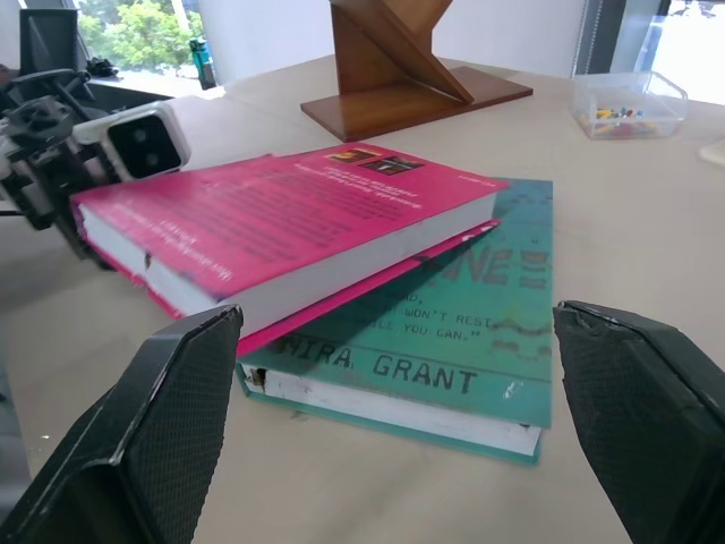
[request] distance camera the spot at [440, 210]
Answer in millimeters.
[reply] 261
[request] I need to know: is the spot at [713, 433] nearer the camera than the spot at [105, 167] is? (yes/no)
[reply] Yes.
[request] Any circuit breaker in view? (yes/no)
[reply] No.
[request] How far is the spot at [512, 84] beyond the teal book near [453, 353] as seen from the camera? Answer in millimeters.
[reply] 403
